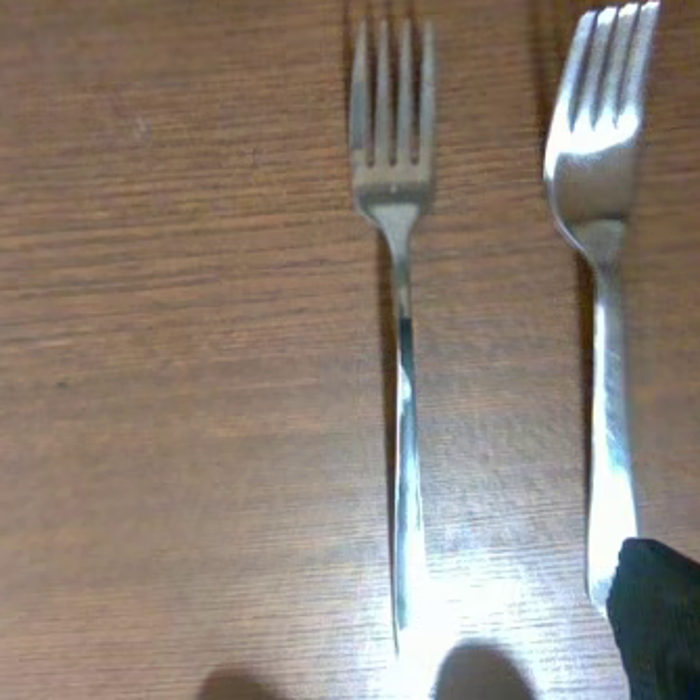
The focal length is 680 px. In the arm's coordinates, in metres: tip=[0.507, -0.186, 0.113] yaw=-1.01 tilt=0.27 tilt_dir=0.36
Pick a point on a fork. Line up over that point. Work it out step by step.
Fork: at (590, 170)
Spot straight below the gripper: (261, 371)
Error right in the image ~ 0.095 m
Error up in the image ~ 0.062 m
Image right, in the arm's axes = (cos(yaw), sin(yaw)) = (cos(-1.01), sin(-1.01)) = (0.532, -0.847)
Image up, in the arm's axes = (-sin(yaw), cos(yaw)) = (0.847, 0.532)
Move = error right * image right + error up * image up = 0.095 * (0.532, -0.847) + 0.062 * (0.847, 0.532) = (0.103, -0.047) m
New position = tip + move = (0.507, -0.186) + (0.103, -0.047) = (0.610, -0.233) m
Distance to move = sqrt(0.103**2 + (-0.047)**2) = 0.113 m
Lined up already (within 0.02 m)? 0.113 >= 0.02, so no
